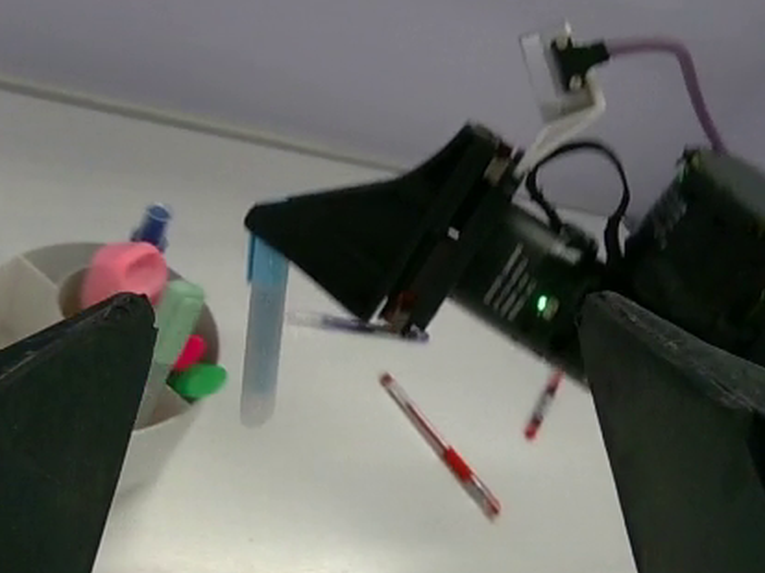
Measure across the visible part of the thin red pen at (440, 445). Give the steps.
Physical span ≈ 14.8 cm
Opposite edges: (381, 375), (497, 514)
Apparent span = √((497 - 381)² + (514 - 375)²) = 181 px
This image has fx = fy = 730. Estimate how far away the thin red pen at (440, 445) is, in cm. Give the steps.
Depth = focal length × physical span / apparent span = 730 × 14.8 / 181 = 59.7 cm
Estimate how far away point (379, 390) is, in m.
0.622
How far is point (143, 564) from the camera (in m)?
0.429
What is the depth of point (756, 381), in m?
0.094
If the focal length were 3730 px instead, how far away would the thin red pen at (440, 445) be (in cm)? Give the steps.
Depth = focal length × physical span / apparent span = 3730 × 14.8 / 181 = 305.0 cm
